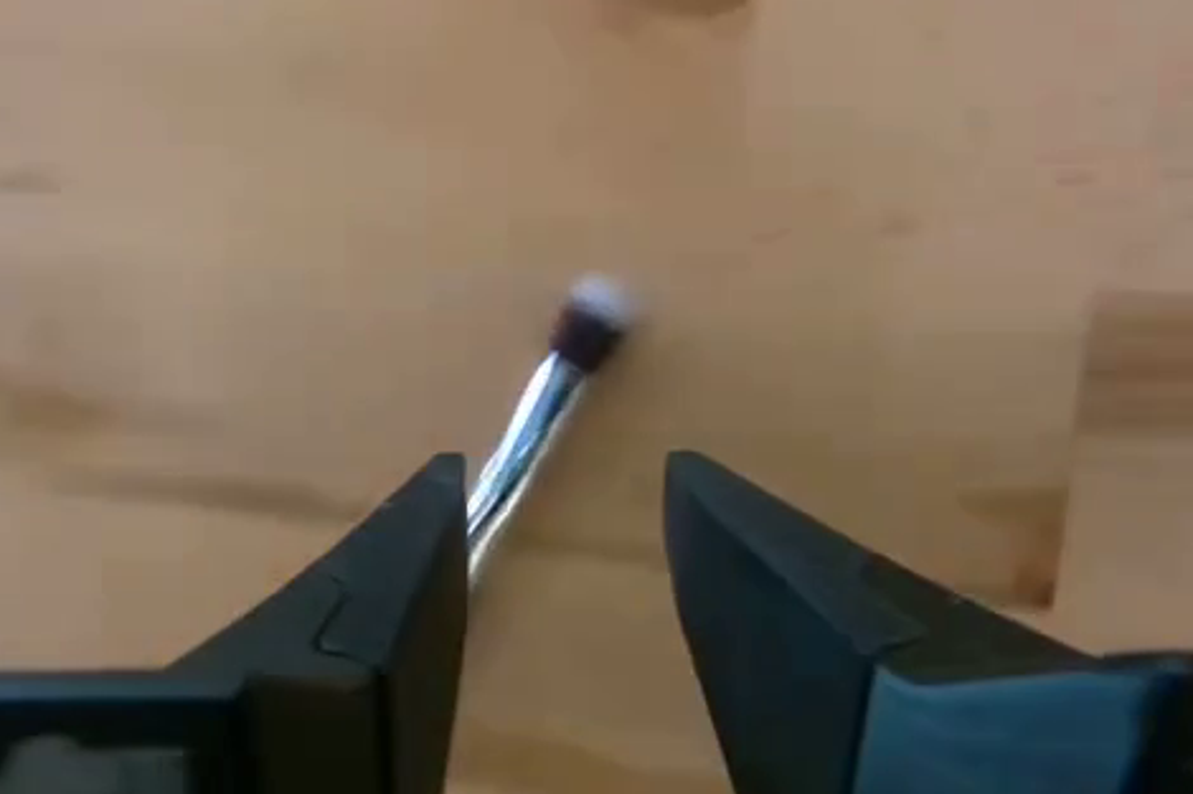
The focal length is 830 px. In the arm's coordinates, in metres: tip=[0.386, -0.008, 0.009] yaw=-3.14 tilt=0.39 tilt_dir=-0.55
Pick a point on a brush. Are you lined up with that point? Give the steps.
Brush: at (595, 318)
Going straight down, the gripper lands at: (616, 450)
Offset right in the picture ≈ -0.003 m
Offset up in the picture ≈ 0.021 m
Picture right, in the arm's axes = (cos(yaw), sin(yaw)) = (cos(-3.14), sin(-3.14)) = (-1.000, -0.002)
Picture up, in the arm's axes = (-sin(yaw), cos(yaw)) = (0.002, -1.000)
Move = offset right * picture right + offset up * picture up = -0.003 * (-1.000, -0.002) + 0.021 * (0.002, -1.000) = (0.003, -0.021) m
Goal = tip + move = (0.386, -0.008) + (0.003, -0.021) = (0.389, -0.029) m
Length of the move = sqrt(0.003^2 + (-0.021)^2) = 0.021 m
Lined up (within 0.02 m)? 0.021 >= 0.02, so no
